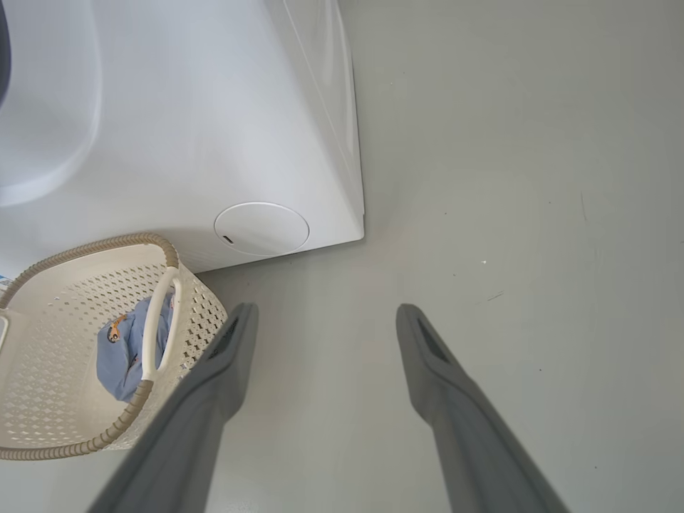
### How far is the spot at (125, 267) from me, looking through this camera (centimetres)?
41.0 centimetres.

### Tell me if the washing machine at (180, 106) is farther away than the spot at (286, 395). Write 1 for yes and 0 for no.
0

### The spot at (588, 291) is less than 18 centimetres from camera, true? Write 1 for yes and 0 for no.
0

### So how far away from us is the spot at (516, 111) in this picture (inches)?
18.1 inches.

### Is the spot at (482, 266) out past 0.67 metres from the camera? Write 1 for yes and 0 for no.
0

